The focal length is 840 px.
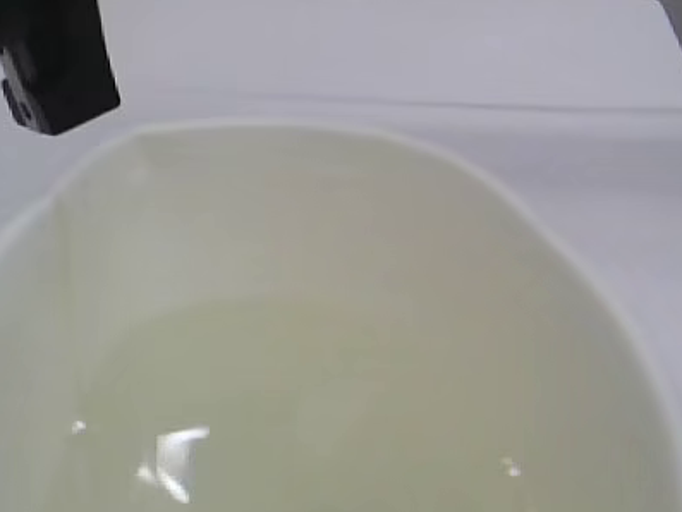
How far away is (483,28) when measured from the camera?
1.552 feet

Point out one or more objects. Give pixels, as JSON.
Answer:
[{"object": "cup", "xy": [316, 447]}]

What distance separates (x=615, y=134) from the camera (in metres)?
0.38

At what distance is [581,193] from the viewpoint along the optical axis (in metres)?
0.34

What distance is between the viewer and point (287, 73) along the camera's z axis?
1.433 ft

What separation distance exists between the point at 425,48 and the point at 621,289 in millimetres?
207

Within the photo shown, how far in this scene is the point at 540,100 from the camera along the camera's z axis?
15.96 inches

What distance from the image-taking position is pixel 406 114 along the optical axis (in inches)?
15.64

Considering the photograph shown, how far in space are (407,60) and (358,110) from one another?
2.34 inches

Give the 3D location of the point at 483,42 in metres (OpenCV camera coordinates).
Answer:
(0.074, -0.112, 0.459)

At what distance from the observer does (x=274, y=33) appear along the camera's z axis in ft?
1.56

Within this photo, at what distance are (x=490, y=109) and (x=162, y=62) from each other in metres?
0.17

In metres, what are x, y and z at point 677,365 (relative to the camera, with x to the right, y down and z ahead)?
(0.101, 0.033, 0.266)

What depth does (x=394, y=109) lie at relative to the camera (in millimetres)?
402

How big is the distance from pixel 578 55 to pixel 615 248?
6.47 inches
